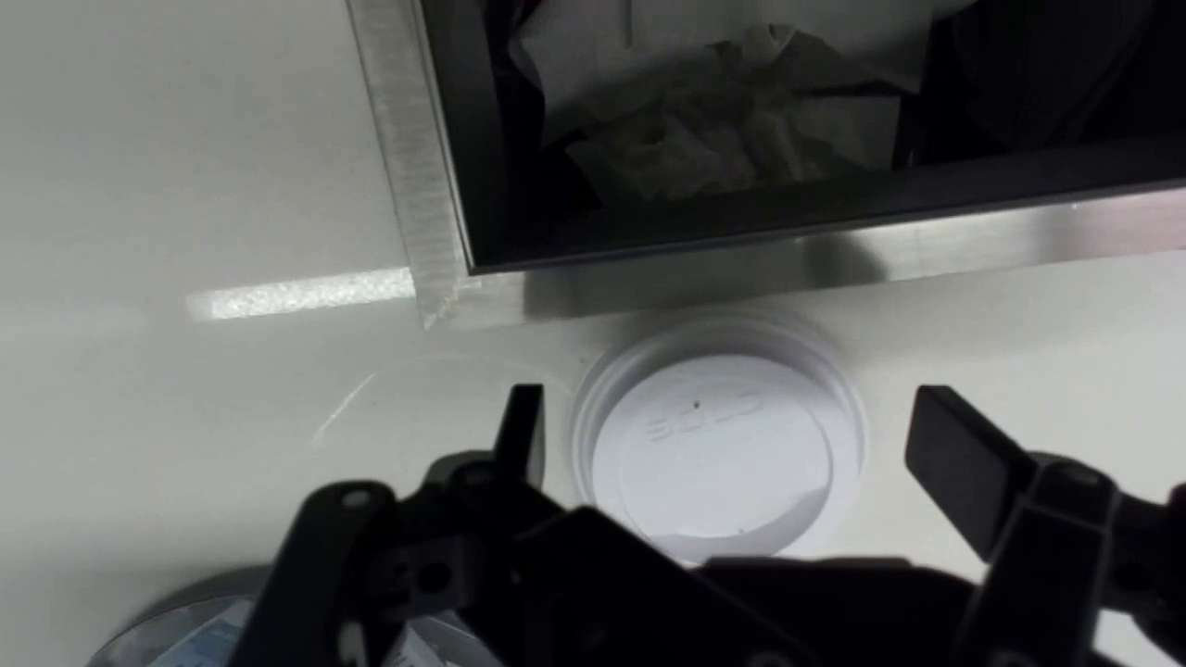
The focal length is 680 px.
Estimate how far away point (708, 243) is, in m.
0.189
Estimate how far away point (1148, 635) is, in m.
0.114
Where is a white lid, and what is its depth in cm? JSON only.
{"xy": [723, 457], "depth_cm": 21.2}
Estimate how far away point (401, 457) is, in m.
0.218
